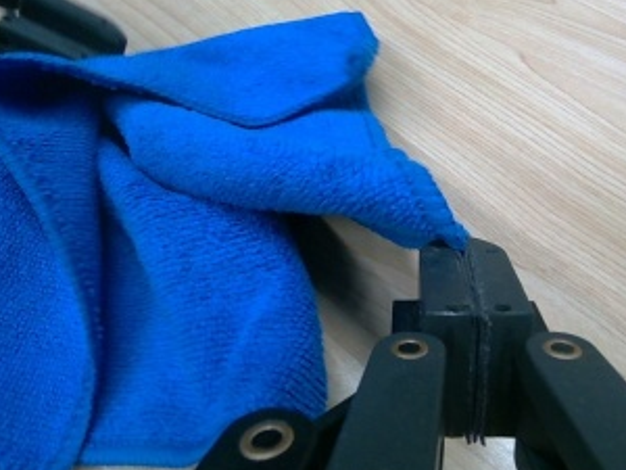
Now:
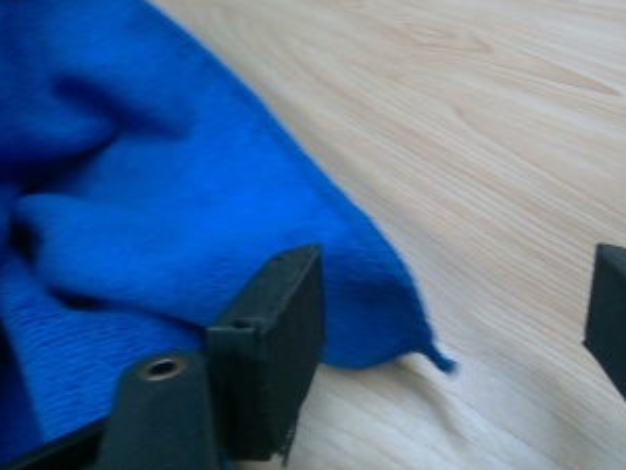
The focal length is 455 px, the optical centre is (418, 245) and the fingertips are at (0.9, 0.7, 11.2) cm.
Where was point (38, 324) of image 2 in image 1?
[152, 199]
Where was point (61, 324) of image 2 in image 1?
[172, 201]
